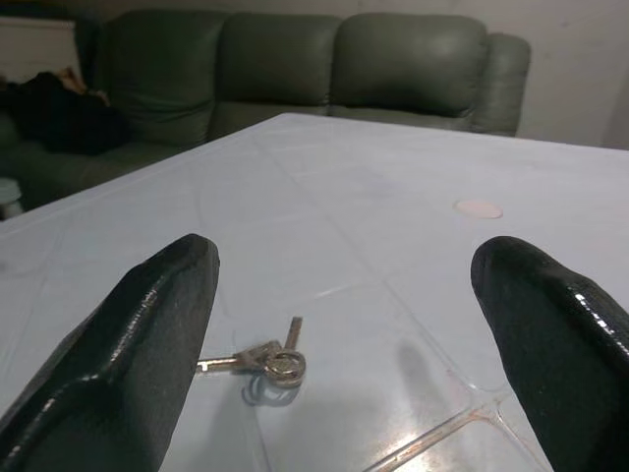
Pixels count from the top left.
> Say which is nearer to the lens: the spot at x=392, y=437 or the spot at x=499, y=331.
spot at x=499, y=331
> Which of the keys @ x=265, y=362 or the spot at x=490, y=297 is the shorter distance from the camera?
spot at x=490, y=297
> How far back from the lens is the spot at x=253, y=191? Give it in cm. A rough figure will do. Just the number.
44
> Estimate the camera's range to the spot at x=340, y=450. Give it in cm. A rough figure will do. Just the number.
17
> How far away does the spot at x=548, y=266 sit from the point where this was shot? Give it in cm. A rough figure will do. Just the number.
8
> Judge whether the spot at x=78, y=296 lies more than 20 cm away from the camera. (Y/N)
Y
